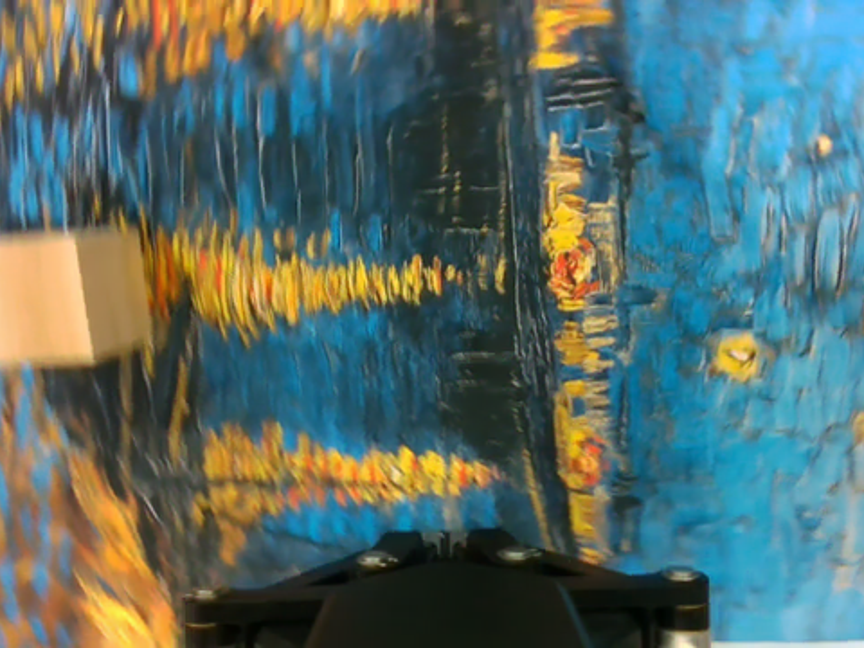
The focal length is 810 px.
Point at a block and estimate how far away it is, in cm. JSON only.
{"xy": [62, 294], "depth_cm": 40.4}
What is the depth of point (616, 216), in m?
0.411
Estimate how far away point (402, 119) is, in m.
0.418
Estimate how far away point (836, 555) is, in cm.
42.6
